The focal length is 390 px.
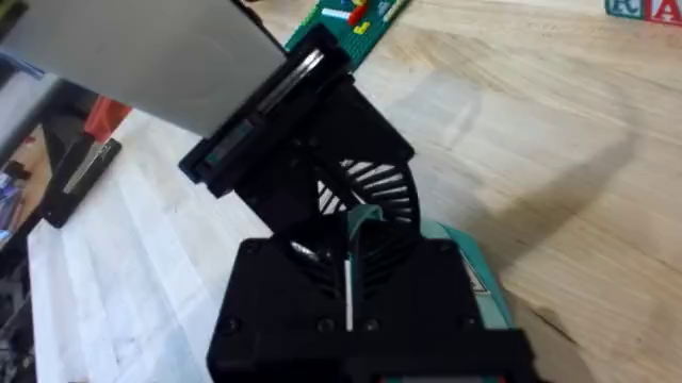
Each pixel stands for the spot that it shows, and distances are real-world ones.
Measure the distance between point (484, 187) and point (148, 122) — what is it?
62.2 cm

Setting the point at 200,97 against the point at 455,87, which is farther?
the point at 455,87

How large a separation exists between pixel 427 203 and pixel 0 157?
174.6cm

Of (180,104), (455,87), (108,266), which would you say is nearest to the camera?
(180,104)

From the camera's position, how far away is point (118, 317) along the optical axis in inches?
18.69

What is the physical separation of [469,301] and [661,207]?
188 mm

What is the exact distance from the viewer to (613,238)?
24.1 centimetres

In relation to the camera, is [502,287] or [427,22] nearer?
[502,287]

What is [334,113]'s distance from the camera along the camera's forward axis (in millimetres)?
201

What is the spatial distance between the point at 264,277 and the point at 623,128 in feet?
0.87

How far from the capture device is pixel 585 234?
250mm

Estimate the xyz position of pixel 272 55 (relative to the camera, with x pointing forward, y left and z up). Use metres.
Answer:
(0.178, 0.033, 0.059)

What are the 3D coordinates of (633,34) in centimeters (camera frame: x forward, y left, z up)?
(29.4, -21.8, 11.5)

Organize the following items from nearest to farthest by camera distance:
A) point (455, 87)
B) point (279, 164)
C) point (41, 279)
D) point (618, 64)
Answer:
1. point (279, 164)
2. point (618, 64)
3. point (455, 87)
4. point (41, 279)

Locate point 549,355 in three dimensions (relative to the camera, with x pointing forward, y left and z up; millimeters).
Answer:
(230, -120, -101)

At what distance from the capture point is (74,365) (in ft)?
1.58

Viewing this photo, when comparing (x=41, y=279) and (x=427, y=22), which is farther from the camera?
(x=41, y=279)

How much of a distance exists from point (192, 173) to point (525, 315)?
0.712ft

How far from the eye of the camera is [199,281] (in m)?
0.43

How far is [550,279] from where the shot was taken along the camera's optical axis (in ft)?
0.82

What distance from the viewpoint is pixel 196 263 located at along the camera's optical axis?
44.4 cm

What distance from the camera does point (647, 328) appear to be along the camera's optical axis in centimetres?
21.3

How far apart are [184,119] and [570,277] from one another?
240 millimetres
